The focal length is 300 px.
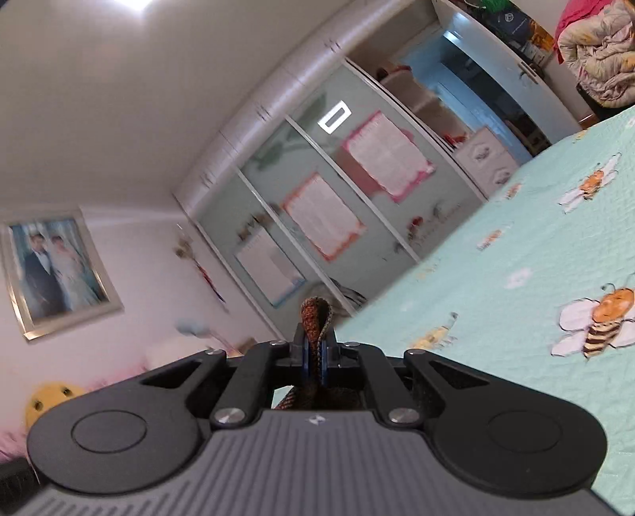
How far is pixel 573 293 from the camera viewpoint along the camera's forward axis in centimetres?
24.7

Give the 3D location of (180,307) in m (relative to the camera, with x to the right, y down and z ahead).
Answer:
(-1.028, 0.345, 2.004)

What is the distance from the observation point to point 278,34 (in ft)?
6.172

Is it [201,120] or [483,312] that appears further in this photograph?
[201,120]

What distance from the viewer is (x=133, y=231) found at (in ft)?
6.785

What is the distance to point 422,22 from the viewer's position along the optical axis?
2.024m

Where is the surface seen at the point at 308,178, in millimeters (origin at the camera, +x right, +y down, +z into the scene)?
(-87, -663, 2322)

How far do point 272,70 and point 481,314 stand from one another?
8.615 feet

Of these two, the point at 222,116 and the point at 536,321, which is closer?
the point at 536,321

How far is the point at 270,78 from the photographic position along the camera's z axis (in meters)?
2.243

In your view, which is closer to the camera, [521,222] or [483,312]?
[483,312]

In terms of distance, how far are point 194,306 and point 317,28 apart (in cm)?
257.0

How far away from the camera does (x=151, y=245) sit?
214.2cm

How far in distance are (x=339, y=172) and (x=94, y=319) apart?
2.010 metres

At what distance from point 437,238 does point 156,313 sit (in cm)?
206.9

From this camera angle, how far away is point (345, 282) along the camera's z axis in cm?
235.8

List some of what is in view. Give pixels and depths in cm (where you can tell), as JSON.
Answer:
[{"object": "cloth", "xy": [314, 314]}, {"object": "sliding-door wardrobe", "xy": [318, 206], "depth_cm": 233.7}]

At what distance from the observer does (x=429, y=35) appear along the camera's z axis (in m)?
2.189
